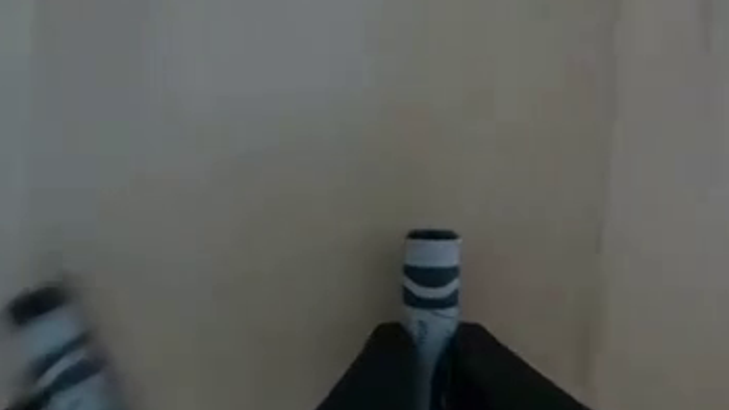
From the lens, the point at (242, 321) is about 4 in away.
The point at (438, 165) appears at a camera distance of 4 in.
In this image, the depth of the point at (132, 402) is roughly 4 in.
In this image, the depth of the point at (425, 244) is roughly 4 in.
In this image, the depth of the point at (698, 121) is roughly 4 in.
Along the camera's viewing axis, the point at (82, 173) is 4 in out.
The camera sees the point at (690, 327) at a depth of 4 in.
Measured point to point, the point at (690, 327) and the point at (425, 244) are 2 in apart.
